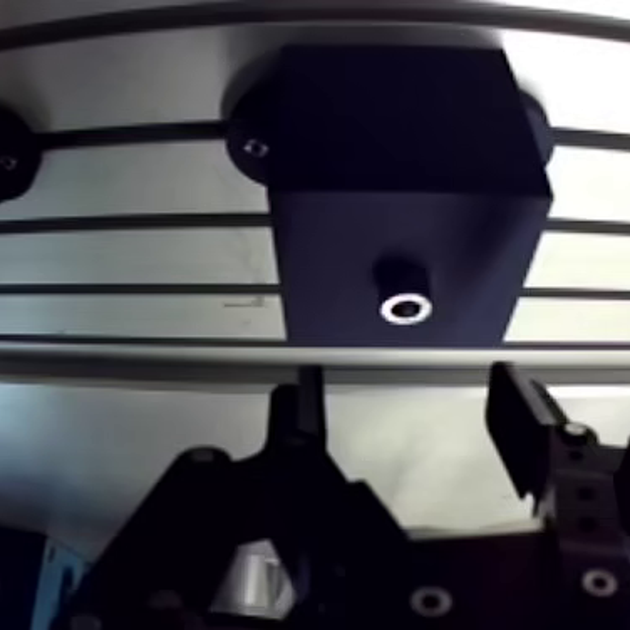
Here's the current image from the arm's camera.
Q: How wide do my fingers need to spread to hold the dark block?
A: around 73 mm
Q: What distance is there between the bolt at x=404, y=305 and the dark block at x=409, y=186?
A: around 42 mm
Q: what depth is the dark block at
A: around 158 mm
